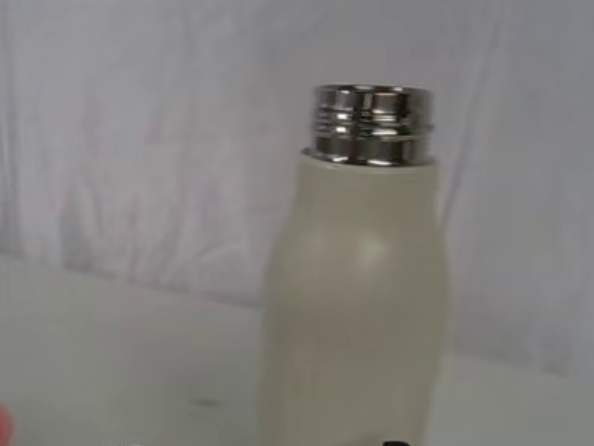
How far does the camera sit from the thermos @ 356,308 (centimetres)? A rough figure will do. About 19 centimetres from the camera.
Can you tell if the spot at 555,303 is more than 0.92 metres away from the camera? No.
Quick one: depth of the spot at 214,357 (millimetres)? Approximately 482 millimetres.
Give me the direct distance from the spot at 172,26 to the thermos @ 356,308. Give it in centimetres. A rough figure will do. 49 centimetres
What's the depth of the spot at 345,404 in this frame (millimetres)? Around 199 millimetres.
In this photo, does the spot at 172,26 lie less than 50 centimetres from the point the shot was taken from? No.
